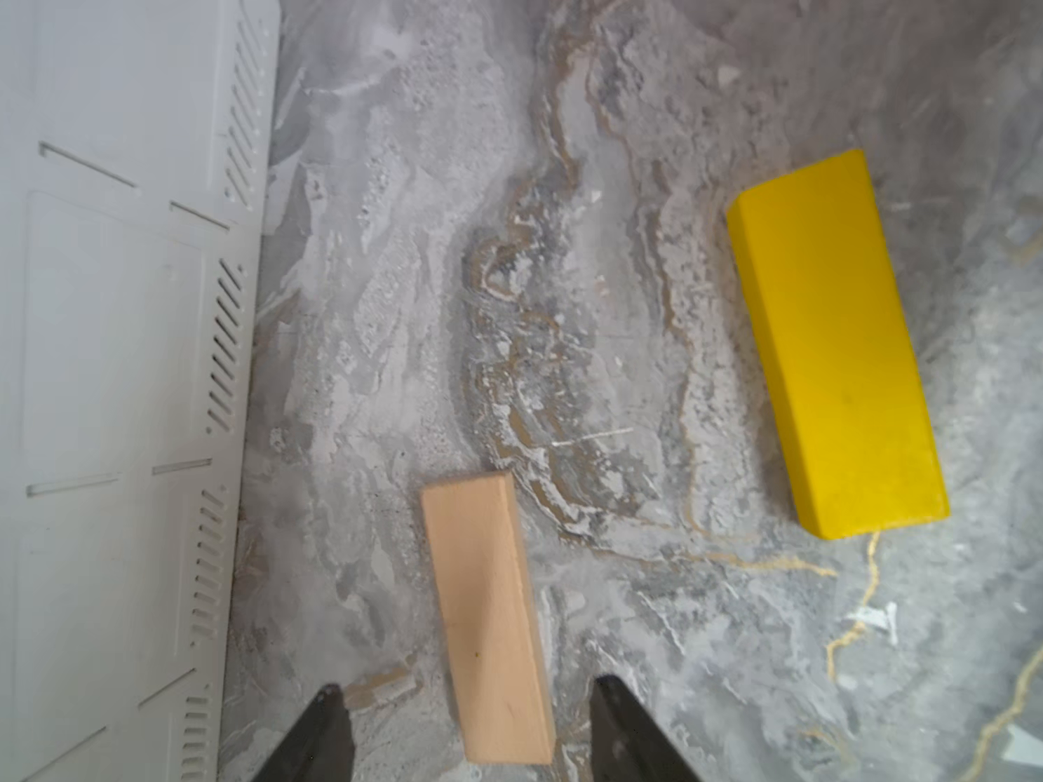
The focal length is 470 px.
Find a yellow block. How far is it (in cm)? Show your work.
Location: (811, 255)
Endpoints: (792, 173), (879, 528)
Size in the image = sqrt((879 - 792)^2 + (528 - 173)^2) = 366 px
Actual size ≈ 9.1 cm
Depth = focal length * actual size / size in the image = 470 * 9.1 / 366 = 11.7 cm
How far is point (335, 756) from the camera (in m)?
0.08
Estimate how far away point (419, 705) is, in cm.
18.0
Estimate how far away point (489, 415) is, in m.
0.17
